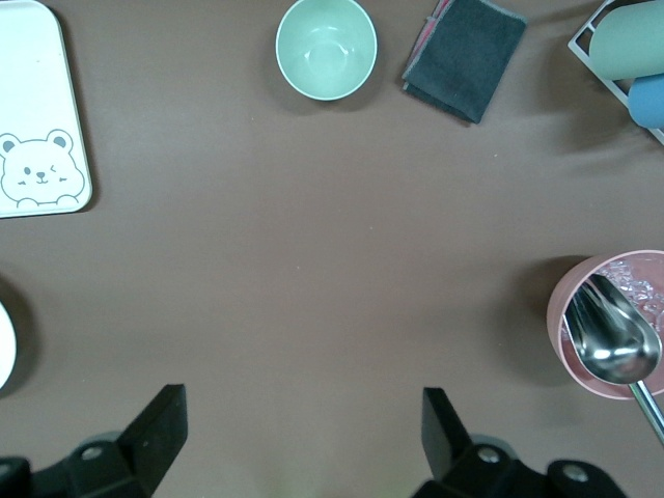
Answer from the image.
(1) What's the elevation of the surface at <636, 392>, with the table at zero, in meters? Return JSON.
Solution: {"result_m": 0.102}
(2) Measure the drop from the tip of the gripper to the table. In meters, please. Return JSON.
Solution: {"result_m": 0.406}
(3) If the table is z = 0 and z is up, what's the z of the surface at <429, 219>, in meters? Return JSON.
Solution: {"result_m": 0.000}
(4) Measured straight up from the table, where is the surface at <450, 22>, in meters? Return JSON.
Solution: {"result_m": 0.019}
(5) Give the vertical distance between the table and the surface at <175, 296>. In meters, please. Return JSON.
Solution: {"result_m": 0.000}
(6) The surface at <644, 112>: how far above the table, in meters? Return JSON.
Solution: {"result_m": 0.071}
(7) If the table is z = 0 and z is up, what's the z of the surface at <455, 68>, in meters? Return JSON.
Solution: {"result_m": 0.020}
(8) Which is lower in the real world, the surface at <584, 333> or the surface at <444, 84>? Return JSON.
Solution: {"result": "surface at <444, 84>"}
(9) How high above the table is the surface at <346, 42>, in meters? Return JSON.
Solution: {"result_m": 0.018}
